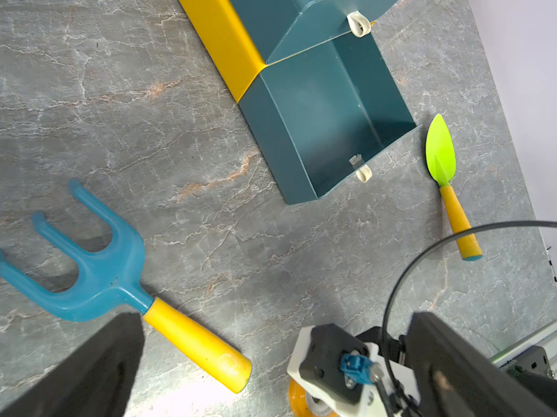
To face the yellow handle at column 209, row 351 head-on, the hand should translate 4.9 cm left and 14.1 cm down.
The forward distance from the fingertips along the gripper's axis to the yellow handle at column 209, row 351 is 7.9 cm.
